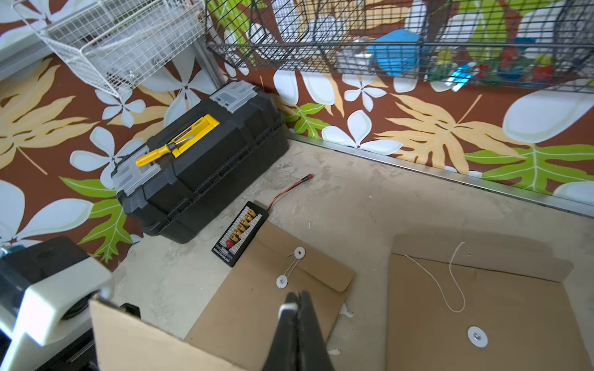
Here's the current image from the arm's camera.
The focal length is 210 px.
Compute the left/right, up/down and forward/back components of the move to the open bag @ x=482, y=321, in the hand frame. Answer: To get to the open bag @ x=482, y=321: 11.1 in right, 8.9 in down and 5.3 in forward.
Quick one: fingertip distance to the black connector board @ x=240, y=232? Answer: The black connector board @ x=240, y=232 is 16.8 in away.
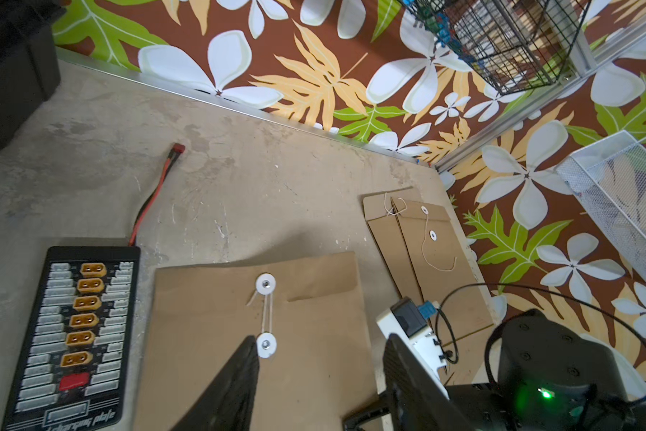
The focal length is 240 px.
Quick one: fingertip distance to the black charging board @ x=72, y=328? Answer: The black charging board @ x=72, y=328 is 9.7 in away.
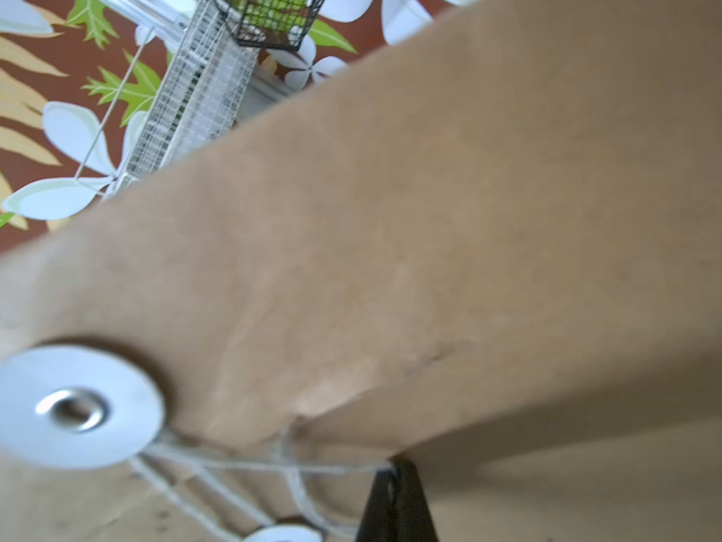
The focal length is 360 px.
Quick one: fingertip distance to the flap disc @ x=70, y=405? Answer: The flap disc @ x=70, y=405 is 2.9 in away.
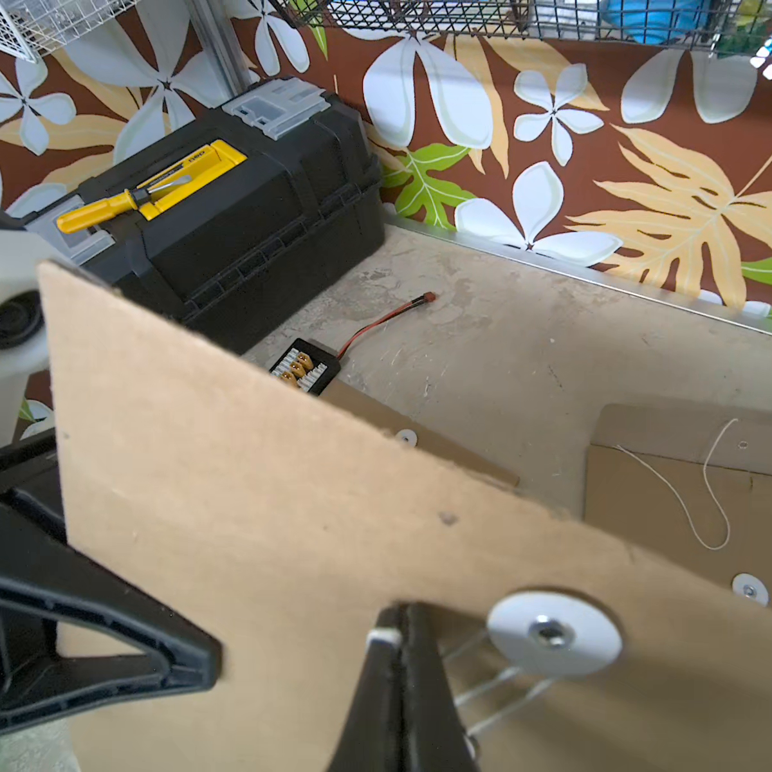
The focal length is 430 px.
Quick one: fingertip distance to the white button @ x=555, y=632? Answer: The white button @ x=555, y=632 is 1.3 in away.
